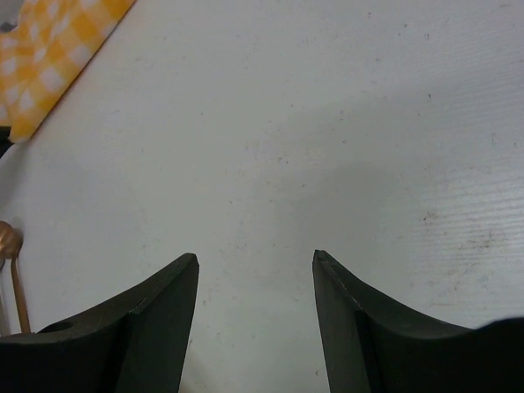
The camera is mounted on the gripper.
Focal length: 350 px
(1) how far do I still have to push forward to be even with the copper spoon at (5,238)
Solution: 17.9 cm ahead.
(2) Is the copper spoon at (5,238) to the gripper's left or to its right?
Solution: Left, no doubt.
